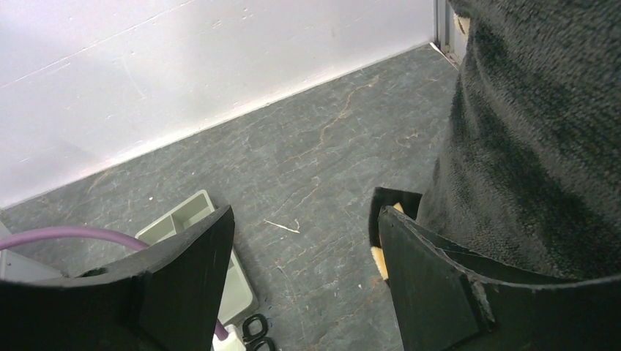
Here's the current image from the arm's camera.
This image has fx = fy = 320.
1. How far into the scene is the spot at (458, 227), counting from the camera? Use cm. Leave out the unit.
15.7
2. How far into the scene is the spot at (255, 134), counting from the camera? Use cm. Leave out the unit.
64.4
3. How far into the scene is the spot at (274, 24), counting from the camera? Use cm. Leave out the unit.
60.1
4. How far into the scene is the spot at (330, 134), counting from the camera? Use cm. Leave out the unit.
57.5
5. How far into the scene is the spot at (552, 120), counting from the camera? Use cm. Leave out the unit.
8.5
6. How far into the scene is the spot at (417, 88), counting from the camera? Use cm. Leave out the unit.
57.6
